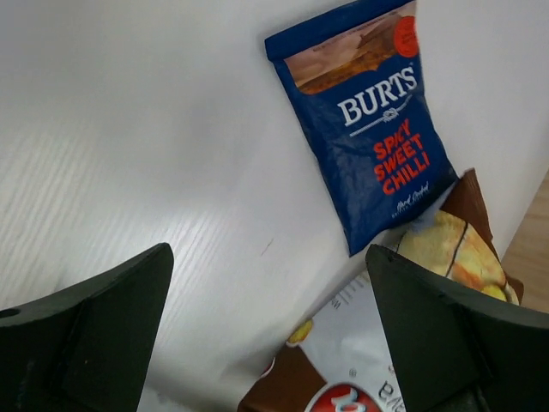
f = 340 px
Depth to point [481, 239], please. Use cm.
27.7 centimetres.
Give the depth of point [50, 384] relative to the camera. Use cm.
6.8 centimetres.
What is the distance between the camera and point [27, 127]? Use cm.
20.2 centimetres.
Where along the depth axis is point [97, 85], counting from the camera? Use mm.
212 millimetres.
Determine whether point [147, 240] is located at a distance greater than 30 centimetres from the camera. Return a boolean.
False
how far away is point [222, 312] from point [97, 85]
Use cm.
19.0 centimetres.
